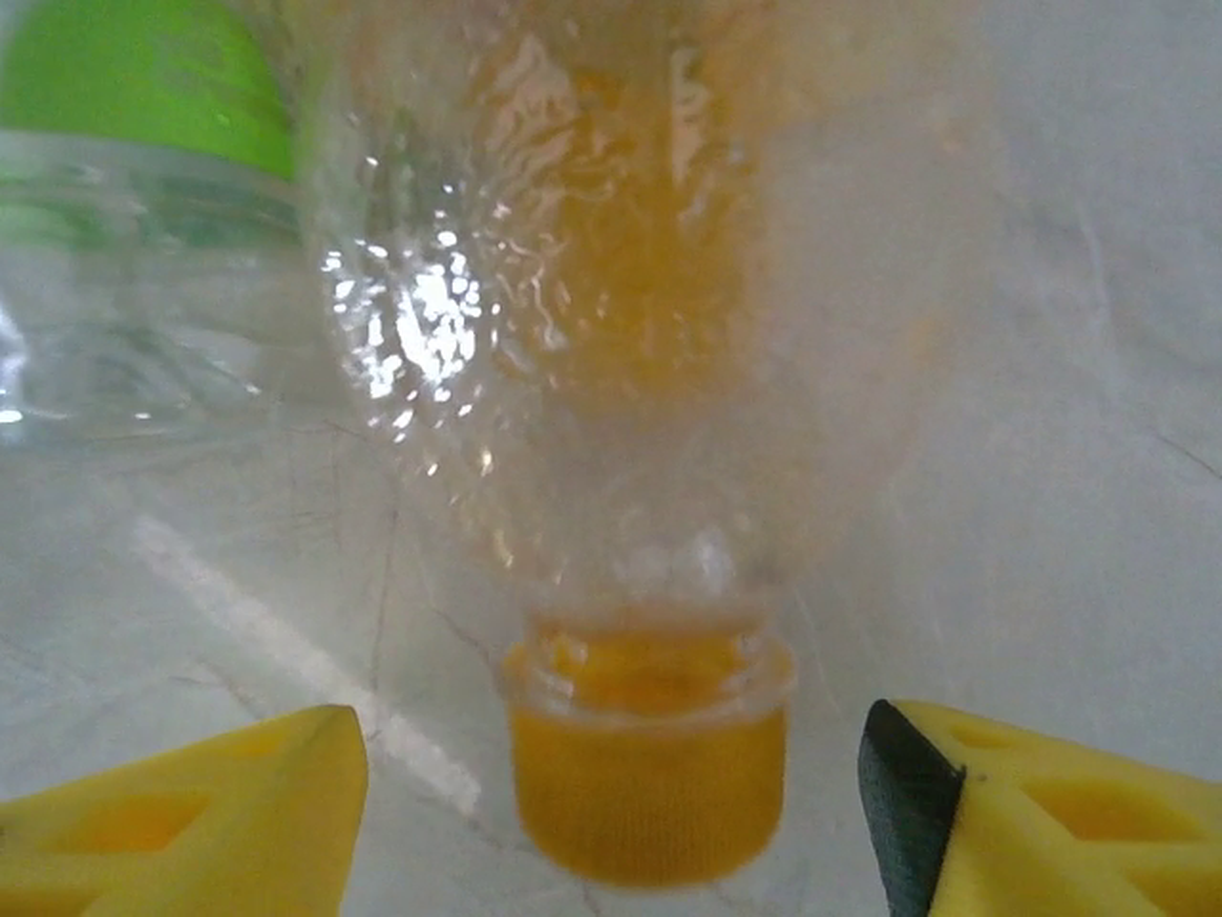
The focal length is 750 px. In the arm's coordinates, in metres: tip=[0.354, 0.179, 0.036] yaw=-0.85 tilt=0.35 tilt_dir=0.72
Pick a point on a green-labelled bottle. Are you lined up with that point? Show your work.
Green-labelled bottle: at (134, 115)
Going straight down, the gripper lands at: (614, 744)
Offset right in the picture ~ -0.037 m
Offset up in the picture ~ 0.066 m
Picture right, in the arm's axes = (cos(yaw), sin(yaw)) = (cos(-0.85), sin(-0.85)) = (0.660, -0.751)
Picture up, in the arm's axes = (-sin(yaw), cos(yaw)) = (0.751, 0.660)
Move = offset right * picture right + offset up * picture up = -0.037 * (0.660, -0.751) + 0.066 * (0.751, 0.660) = (0.025, 0.071) m
New position = tip + move = (0.354, 0.179) + (0.025, 0.071) = (0.379, 0.250) m
Length of the move = sqrt(0.025**2 + 0.071**2) = 0.075 m
Lined up (within 0.02 m)? 0.075 >= 0.02, so no
